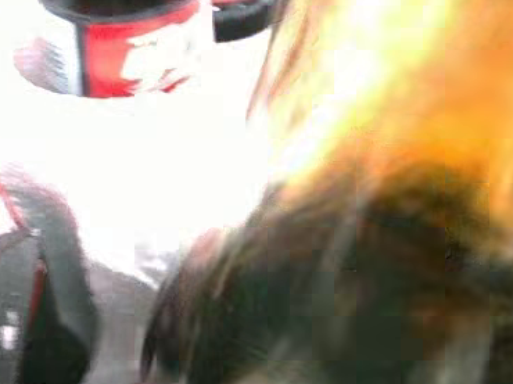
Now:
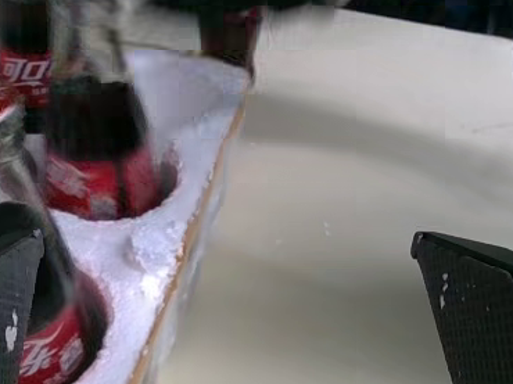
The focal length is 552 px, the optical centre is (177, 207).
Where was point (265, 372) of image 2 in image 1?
out of view
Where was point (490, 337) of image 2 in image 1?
on the gripper
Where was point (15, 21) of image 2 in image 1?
out of view
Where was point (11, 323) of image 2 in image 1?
on the gripper
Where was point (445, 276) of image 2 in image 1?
on the gripper
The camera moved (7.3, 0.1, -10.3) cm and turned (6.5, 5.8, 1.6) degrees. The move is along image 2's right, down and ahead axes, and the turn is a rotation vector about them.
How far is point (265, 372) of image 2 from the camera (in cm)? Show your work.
Match in image 1: out of view, so can't triangulate
Estimated depth ≈ 28.3 cm
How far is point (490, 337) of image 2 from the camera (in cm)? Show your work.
Match in image 1: it moves with the camera, so can't triangulate
Estimated depth ≈ 7.8 cm
